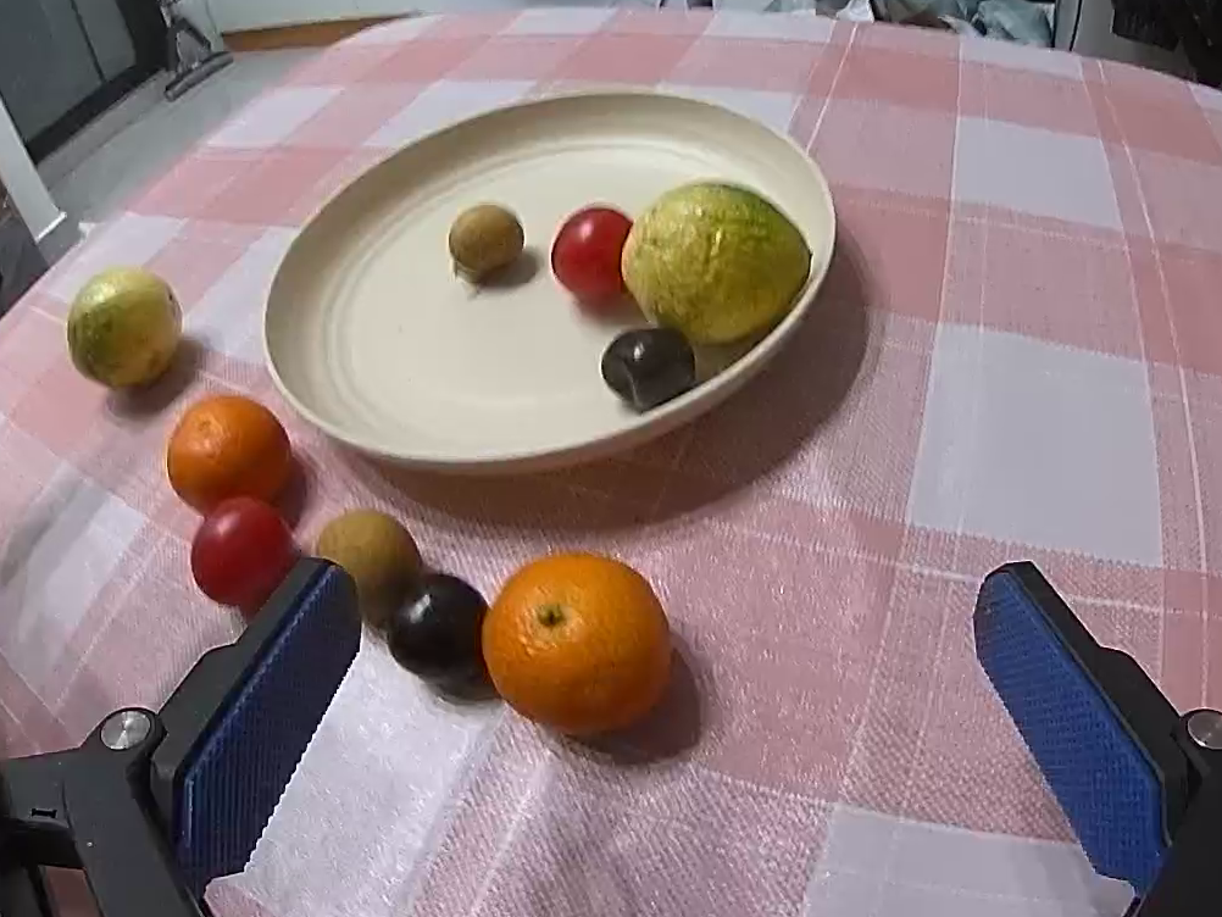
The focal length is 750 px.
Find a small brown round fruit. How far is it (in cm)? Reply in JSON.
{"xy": [487, 239], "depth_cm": 25.7}
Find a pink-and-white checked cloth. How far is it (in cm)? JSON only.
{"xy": [1110, 338], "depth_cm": 22.4}
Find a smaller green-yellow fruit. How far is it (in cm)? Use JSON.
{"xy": [121, 332], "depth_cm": 22.9}
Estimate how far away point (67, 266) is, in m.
0.337
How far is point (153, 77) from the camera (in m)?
1.986
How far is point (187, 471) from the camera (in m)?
0.187
